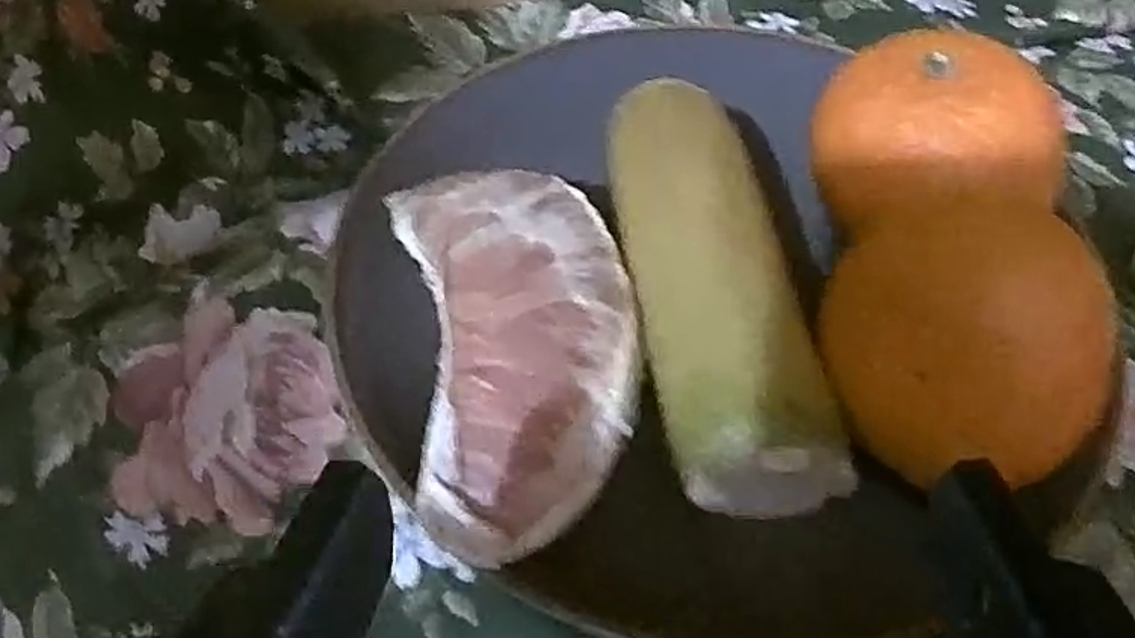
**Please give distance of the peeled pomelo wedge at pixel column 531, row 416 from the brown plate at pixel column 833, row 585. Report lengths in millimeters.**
Approx. 68 mm

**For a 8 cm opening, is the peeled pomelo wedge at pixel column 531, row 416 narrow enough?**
Yes

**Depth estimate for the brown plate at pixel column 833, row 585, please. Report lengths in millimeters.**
Approx. 172 mm

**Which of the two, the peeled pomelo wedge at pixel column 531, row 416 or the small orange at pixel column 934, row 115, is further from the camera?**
The small orange

